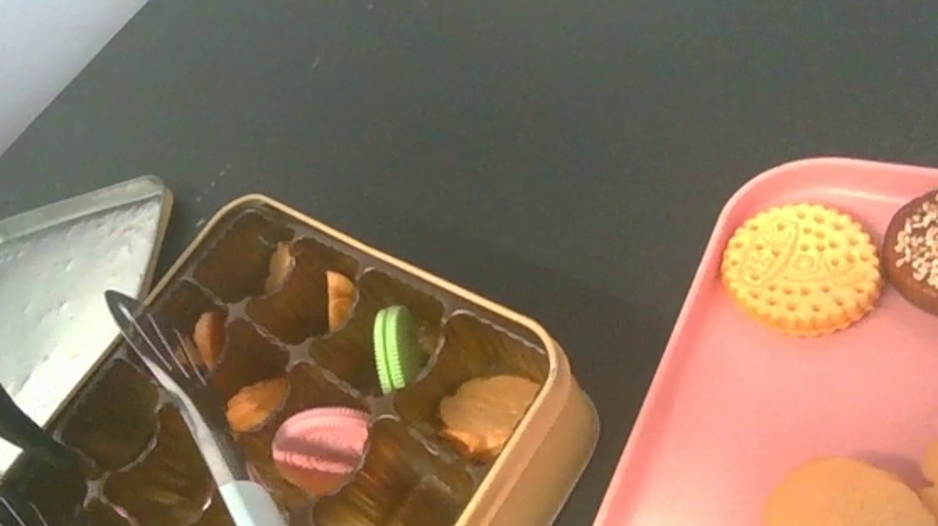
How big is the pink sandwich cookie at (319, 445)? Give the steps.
Actual size ~ 3.0 cm
Endpoints: (299, 487), (338, 408)
Size in the image = sqrt((338 - 299)**2 + (487 - 408)**2) = 88 px
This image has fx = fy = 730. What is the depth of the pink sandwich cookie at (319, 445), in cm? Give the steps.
Distance = focal length * actual size / size in the image = 730 * 3.0 / 88 = 24.9 cm
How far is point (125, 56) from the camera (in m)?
0.600
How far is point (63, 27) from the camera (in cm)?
66.6
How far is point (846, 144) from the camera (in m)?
0.275
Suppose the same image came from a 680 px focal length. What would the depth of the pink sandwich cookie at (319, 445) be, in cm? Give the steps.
Distance = focal length * actual size / size in the image = 680 * 3.0 / 88 = 23.2 cm
